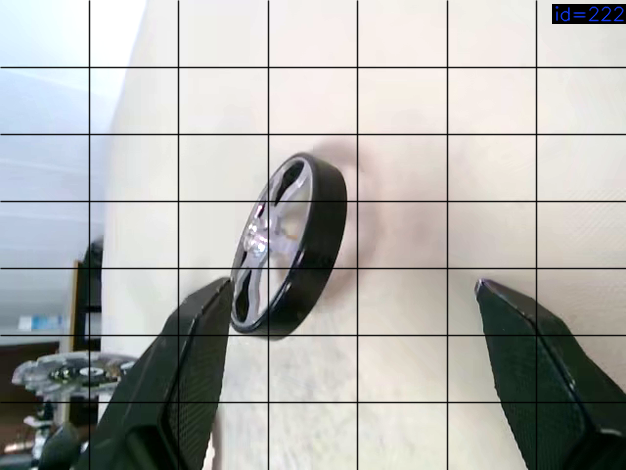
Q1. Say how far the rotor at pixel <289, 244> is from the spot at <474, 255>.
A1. Straight-line distance, the rotor at pixel <289, 244> to the spot at <474, 255>: 61 millimetres.

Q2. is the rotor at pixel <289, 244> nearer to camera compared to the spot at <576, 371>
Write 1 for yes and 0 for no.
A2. 0

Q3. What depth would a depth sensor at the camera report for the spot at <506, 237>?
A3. The range from the camera to the spot at <506, 237> is 100 millimetres.

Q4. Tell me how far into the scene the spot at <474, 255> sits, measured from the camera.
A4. Looking through the camera, the spot at <474, 255> is about 106 millimetres away.

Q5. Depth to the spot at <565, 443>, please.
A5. The spot at <565, 443> is at a depth of 66 millimetres.

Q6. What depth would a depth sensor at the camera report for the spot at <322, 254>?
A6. The estimated depth of the spot at <322, 254> from the camera is 127 millimetres.

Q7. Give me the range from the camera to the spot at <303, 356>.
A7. The depth at the spot at <303, 356> is 169 millimetres.

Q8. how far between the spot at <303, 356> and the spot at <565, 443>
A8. As the crow flies, the spot at <303, 356> to the spot at <565, 443> is 114 millimetres.

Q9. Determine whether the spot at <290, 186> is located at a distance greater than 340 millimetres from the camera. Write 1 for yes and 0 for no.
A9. 0

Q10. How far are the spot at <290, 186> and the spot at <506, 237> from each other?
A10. The direct distance between the spot at <290, 186> and the spot at <506, 237> works out to 80 millimetres.

